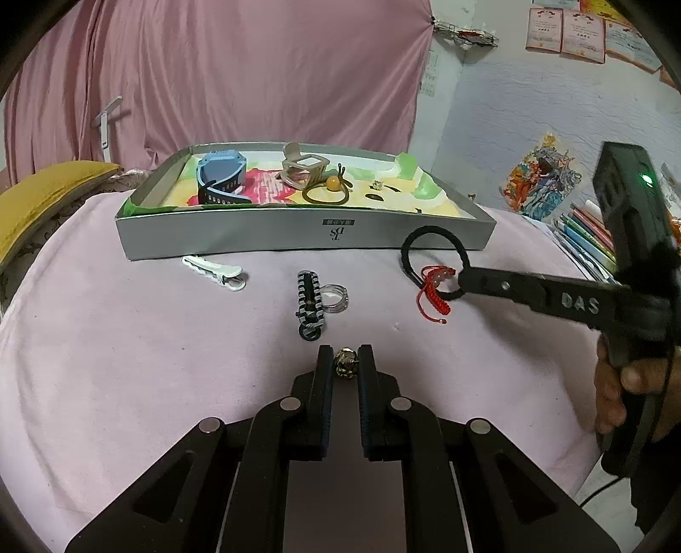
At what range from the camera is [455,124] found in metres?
1.097

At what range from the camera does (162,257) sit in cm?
15.9

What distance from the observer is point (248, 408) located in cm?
10.3

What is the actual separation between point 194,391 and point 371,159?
0.418 meters

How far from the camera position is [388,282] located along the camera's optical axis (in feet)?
0.620

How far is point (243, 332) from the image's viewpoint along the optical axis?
0.133 m

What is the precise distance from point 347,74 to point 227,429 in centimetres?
128.7

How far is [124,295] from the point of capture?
0.420 feet

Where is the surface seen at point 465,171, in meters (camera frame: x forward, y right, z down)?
(1.119, 0.620, -0.581)

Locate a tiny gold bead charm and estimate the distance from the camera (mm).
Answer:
(345, 362), 127 mm

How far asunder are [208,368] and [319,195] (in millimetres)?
219

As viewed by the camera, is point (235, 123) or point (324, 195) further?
point (235, 123)

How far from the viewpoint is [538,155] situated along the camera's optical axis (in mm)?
696

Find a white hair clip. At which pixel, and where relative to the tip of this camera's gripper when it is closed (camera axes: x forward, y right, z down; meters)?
[215, 272], offset (0.026, -0.083, -0.044)

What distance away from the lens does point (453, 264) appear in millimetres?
227

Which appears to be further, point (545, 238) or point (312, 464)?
point (545, 238)

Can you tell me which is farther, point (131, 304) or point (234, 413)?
point (131, 304)

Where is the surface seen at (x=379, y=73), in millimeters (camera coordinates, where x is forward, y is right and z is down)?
(900, 170, -985)

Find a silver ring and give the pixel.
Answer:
(334, 297)

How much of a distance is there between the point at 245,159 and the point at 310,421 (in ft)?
0.888
